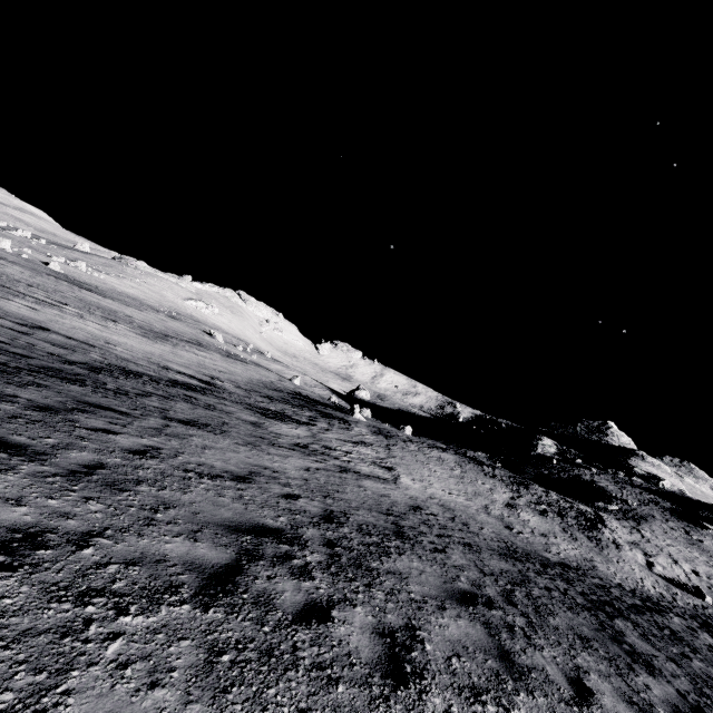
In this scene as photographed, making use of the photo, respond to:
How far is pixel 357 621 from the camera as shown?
14.5 ft

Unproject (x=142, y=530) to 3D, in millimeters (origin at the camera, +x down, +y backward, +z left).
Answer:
(2163, -4422, 2660)

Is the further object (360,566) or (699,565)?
(699,565)

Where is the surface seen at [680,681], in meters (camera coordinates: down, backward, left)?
(6.27, -6.88, -6.25)

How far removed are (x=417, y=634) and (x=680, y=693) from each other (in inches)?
224

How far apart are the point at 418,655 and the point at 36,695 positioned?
3.71 metres

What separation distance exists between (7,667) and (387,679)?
3.16 meters

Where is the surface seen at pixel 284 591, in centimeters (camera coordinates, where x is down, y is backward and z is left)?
(291, -443, 89)

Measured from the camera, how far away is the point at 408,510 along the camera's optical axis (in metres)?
12.1

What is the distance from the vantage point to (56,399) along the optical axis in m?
8.04

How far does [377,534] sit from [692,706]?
232 inches

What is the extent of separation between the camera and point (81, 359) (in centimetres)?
1313

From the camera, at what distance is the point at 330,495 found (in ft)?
32.6

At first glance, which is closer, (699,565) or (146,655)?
(146,655)

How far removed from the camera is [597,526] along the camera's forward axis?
22.9m

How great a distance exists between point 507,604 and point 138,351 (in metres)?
21.8

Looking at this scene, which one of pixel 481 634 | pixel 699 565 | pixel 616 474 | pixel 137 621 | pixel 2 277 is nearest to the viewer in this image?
pixel 137 621

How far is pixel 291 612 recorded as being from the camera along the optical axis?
4.07 meters

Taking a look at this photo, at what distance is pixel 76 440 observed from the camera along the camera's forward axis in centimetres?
630

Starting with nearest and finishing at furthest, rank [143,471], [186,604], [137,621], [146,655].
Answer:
[146,655], [137,621], [186,604], [143,471]

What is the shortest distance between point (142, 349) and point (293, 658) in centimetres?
2362

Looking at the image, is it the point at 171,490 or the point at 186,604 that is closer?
the point at 186,604

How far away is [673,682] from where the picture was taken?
22.0 ft
